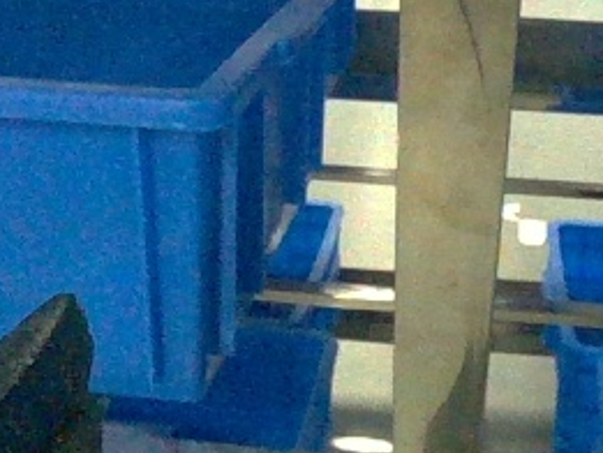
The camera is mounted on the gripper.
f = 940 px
The point at (162,125) sits 16.6in from the camera.
Seen from the camera, the point at (599,40) lies at a depth of 39.9in.
Along the optical axis, the point at (61,160) is offset behind the point at (1,444) by 14.2in.
The direct distance between the point at (61,160) and the point at (162,125) works out to 2.3in.
From where the picture was taken, the point at (107,128) is about 17.1in away.
Along the camera's viewing axis, the point at (435,292) is 14.2in out.
